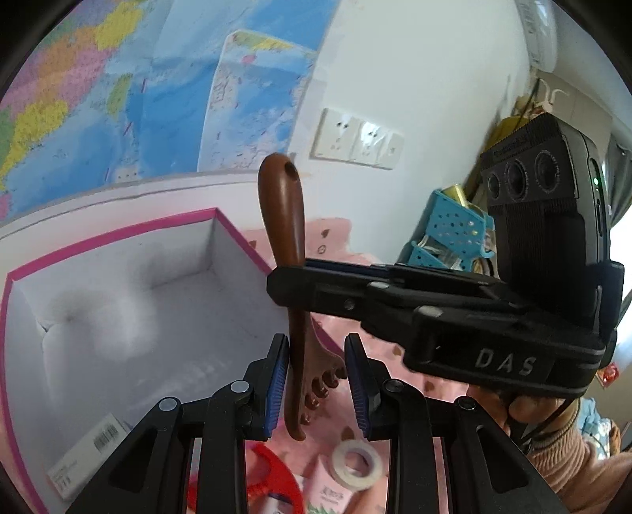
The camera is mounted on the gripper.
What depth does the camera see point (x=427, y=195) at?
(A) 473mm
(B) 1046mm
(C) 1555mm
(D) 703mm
(D) 703mm

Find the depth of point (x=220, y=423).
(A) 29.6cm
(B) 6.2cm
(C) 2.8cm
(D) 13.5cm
(B) 6.2cm

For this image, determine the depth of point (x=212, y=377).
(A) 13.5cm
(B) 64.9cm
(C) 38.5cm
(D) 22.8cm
(D) 22.8cm

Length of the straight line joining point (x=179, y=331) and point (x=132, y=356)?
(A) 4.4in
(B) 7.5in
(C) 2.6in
(C) 2.6in

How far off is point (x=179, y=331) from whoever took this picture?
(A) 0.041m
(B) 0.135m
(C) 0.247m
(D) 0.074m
(C) 0.247m

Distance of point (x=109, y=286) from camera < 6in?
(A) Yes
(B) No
(B) No

